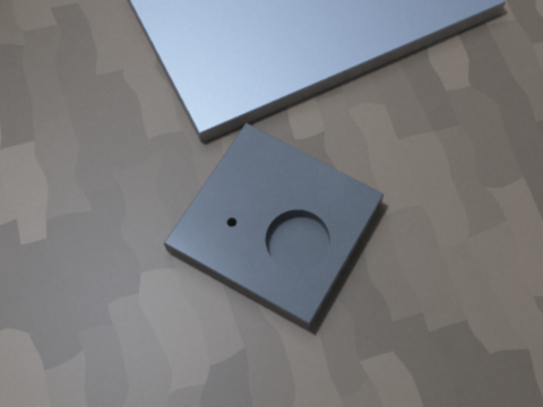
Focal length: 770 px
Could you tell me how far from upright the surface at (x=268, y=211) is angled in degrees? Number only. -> 90
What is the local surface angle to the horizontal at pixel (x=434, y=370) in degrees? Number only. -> 0
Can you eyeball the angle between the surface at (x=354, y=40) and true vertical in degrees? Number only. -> 90
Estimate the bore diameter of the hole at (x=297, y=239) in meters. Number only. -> 0.03
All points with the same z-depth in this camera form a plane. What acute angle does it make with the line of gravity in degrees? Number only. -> 67
